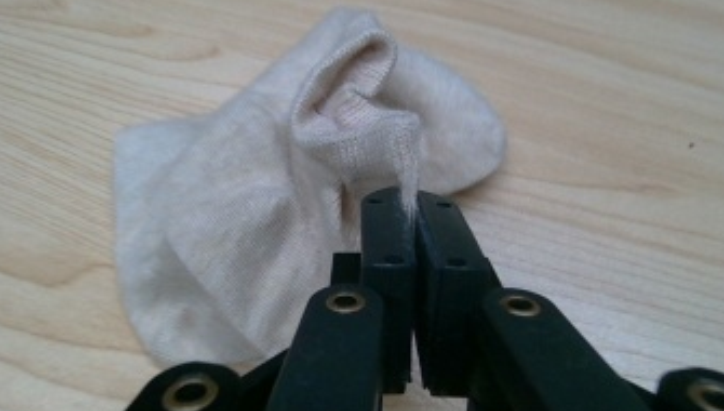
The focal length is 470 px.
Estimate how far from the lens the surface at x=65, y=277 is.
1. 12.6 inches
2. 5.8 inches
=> 2
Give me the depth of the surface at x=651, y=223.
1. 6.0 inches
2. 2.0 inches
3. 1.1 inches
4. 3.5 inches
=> 1
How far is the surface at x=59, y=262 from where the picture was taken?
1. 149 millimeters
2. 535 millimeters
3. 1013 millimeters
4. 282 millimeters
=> 1
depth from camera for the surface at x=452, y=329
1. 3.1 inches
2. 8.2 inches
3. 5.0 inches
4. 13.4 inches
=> 1
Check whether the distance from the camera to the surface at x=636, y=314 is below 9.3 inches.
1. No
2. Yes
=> 2
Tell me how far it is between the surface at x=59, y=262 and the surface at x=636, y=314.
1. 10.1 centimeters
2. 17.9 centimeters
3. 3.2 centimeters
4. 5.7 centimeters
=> 2
